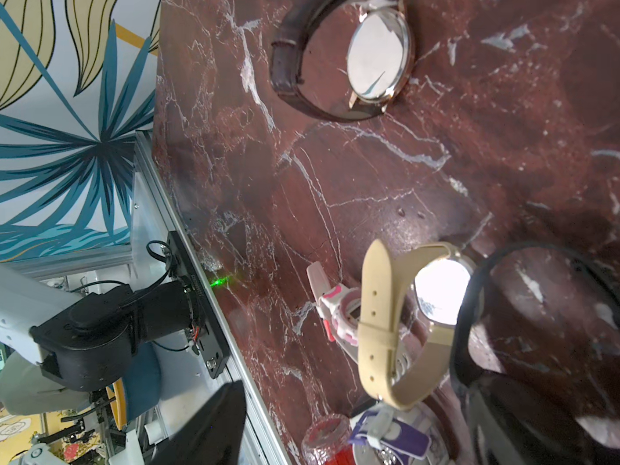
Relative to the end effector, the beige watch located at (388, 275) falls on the right.
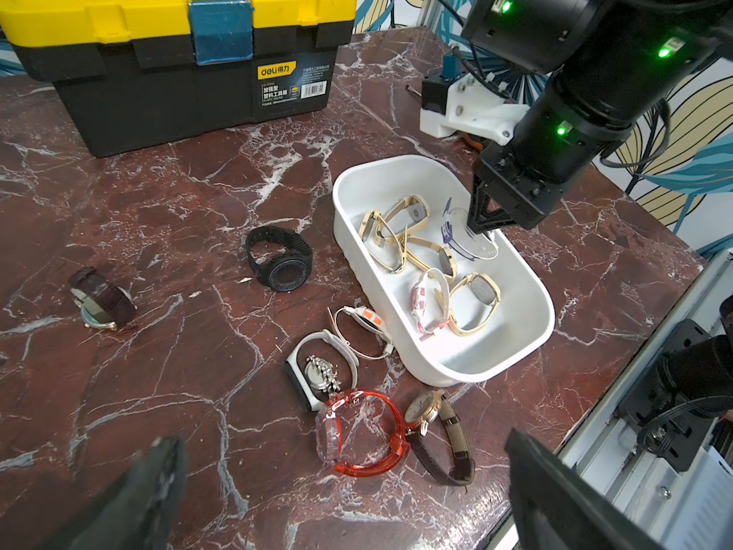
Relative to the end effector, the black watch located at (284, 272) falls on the left.
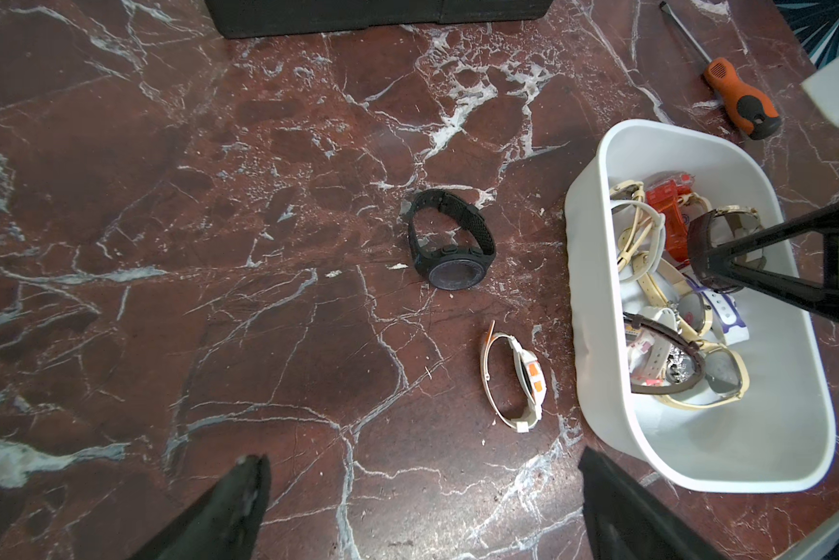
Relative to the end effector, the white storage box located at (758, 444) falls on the right.
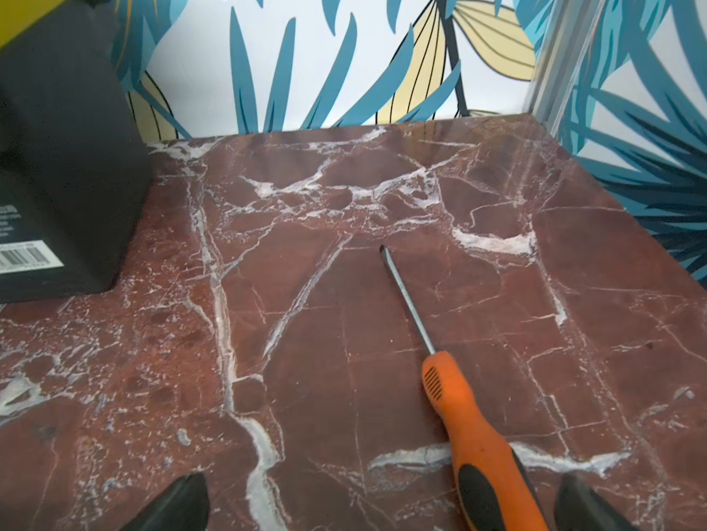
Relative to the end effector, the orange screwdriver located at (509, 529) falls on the right.
